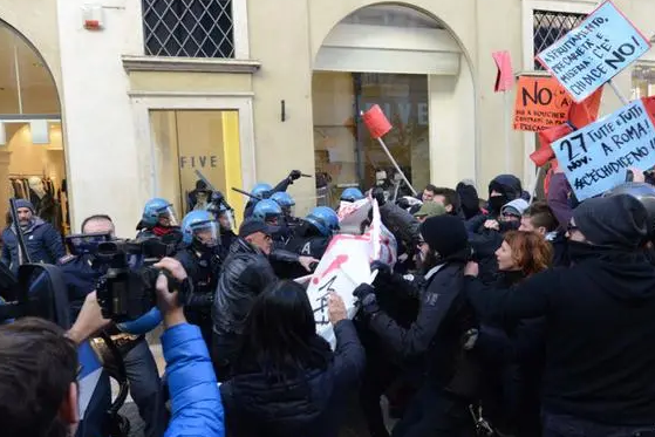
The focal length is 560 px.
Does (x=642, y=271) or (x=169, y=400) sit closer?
(x=169, y=400)

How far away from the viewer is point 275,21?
9.77 m

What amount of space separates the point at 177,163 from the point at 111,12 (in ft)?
8.46

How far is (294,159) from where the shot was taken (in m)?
10.1

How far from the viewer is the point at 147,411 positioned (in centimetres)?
394

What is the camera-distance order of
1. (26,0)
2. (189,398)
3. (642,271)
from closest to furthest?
(189,398) → (642,271) → (26,0)

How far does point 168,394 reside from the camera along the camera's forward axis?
158 centimetres

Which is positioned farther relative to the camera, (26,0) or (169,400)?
(26,0)

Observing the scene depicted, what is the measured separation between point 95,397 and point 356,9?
383 inches

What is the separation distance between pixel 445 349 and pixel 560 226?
1.74 metres

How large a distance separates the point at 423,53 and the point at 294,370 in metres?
10.5

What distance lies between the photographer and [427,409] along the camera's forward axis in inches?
121

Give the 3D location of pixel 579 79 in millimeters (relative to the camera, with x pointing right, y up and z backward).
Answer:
(2306, 1276, -4997)

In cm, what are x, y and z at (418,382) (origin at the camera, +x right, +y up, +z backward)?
(61, -108, -371)

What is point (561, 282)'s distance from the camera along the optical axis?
2295 millimetres

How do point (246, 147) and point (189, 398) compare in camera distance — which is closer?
point (189, 398)

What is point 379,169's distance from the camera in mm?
12821

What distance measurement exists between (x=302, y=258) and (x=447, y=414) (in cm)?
163

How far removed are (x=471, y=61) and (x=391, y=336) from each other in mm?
9559

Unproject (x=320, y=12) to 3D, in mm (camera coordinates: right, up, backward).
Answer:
(-118, 3761, -10148)

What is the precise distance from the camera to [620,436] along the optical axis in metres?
2.28

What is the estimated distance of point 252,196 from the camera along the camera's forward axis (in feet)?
24.1

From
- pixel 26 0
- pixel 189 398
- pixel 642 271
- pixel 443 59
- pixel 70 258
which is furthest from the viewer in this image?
pixel 443 59
